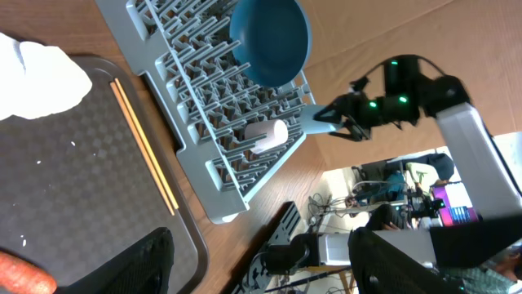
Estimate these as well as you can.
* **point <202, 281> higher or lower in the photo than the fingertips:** lower
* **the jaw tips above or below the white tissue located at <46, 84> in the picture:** below
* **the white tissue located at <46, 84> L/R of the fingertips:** left
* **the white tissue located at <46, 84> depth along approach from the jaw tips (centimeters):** 26
